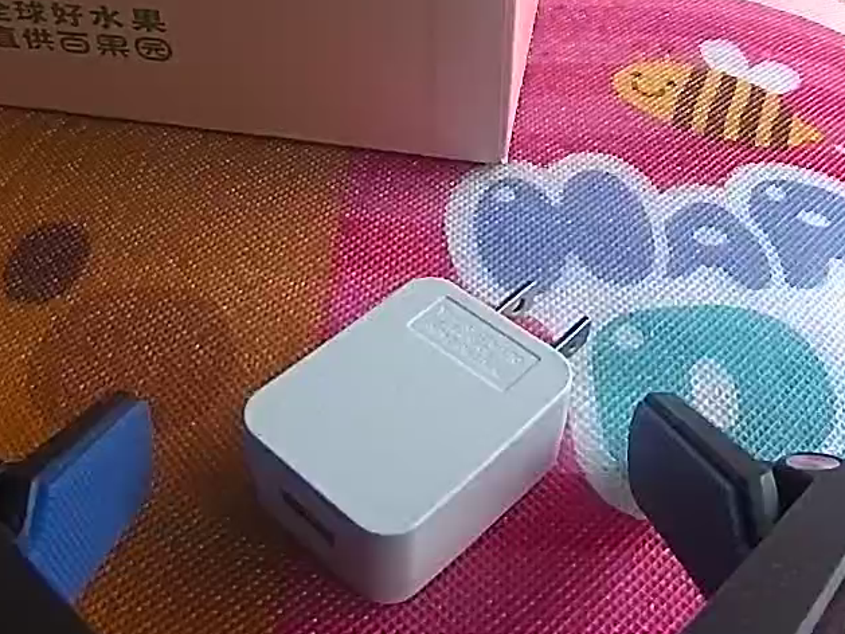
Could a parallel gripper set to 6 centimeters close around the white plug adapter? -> Yes
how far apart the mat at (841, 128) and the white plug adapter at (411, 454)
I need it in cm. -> Roughly 15.6 centimeters
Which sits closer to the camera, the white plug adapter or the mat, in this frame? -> The white plug adapter
